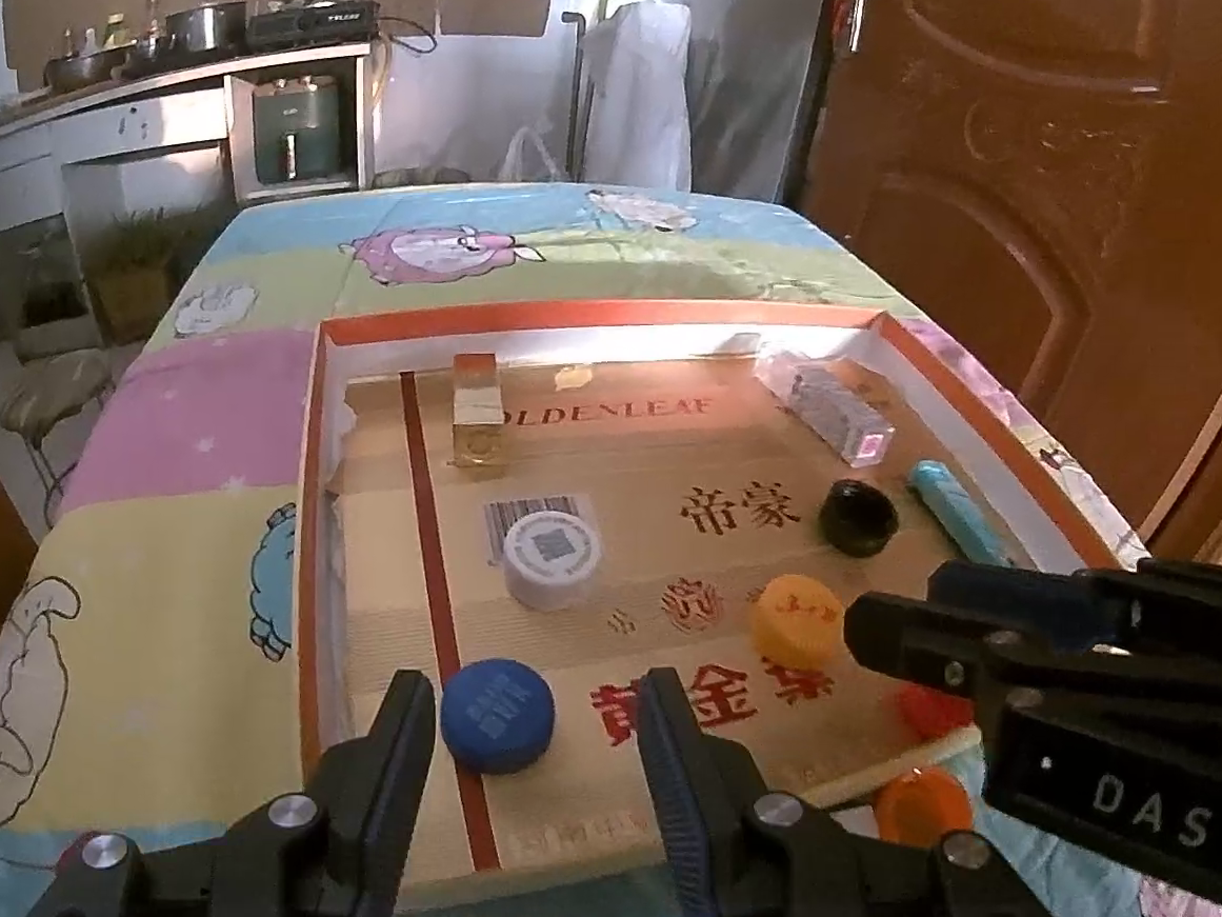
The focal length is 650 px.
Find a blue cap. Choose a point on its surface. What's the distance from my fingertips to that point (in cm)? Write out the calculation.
Where the fingertips would meet: pixel (539, 688), depth ≈ 13.1 cm
Blue cap: pixel (496, 717), depth ≈ 15.5 cm
Ahead = object depth − fingertip depth = 15.5 − 13.1 = 2.4 cm
Right of the fingertips ≈ -1.1 cm
Down from the fingertips ≈ 1.4 cm
Distance = √(ahead² + right² + down²) = √(2.4² + (-1.1)² + 1.4²) = 3.0 cm
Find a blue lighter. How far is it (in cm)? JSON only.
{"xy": [954, 512], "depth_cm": 22.7}
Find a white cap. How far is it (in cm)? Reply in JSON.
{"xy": [551, 556], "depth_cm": 19.1}
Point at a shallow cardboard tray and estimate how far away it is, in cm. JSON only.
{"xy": [312, 522], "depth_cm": 18.9}
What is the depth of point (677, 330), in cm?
29.9
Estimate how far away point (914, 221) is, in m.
0.732
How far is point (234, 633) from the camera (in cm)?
18.3
